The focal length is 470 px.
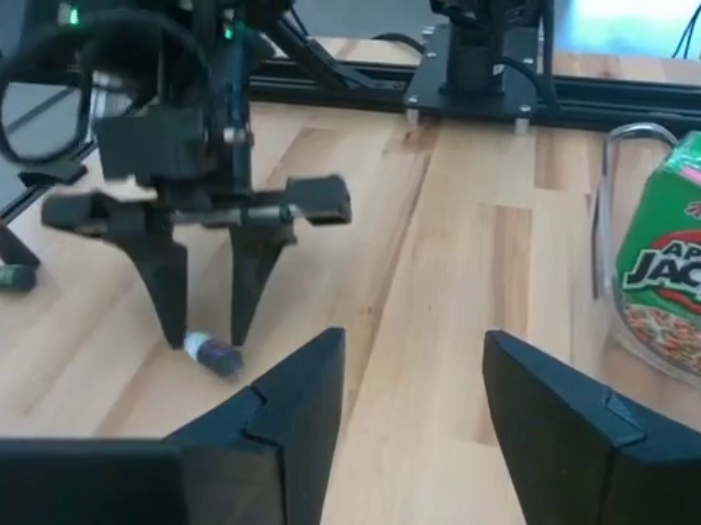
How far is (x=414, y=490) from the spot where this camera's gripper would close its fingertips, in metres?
0.160

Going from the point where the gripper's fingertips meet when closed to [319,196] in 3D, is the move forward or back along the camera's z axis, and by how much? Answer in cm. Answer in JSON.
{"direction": "forward", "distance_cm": 16.0}

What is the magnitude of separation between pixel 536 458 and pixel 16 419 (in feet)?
1.032

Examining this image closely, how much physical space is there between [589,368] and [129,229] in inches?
10.80

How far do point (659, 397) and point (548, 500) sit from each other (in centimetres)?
23.2

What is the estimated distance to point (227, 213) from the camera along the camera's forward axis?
0.271 metres

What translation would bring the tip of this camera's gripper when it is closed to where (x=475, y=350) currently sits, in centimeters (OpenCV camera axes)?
(6.0, 3.5, 18.0)

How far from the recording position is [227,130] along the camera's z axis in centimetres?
25.1

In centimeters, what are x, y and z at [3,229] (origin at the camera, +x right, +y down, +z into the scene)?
(-24.7, -2.3, 35.2)

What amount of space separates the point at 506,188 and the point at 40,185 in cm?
42.6

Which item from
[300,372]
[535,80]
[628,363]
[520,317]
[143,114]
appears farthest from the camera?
[535,80]

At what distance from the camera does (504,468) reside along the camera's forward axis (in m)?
0.238

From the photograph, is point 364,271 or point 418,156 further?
point 418,156

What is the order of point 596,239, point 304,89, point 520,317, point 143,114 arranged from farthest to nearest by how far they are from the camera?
point 304,89 → point 596,239 → point 520,317 → point 143,114

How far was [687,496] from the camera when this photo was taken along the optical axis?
1.73 inches

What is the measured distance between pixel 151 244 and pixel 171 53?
4.02 inches

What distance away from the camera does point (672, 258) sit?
0.222 metres

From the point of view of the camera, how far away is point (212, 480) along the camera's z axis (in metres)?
0.043

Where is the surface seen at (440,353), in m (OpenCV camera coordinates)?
(0.056, 0.056, 0.290)

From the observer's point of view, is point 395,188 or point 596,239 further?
point 395,188

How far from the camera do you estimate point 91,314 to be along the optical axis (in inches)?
13.38

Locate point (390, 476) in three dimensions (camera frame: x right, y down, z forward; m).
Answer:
(0.021, 0.110, 0.242)

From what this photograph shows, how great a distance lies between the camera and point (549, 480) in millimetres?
73

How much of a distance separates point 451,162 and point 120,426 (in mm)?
326

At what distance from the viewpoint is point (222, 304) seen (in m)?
0.335

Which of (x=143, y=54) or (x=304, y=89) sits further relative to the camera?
(x=304, y=89)

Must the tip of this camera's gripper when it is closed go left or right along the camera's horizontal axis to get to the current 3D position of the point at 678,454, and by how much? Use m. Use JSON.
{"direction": "right", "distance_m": 0.021}
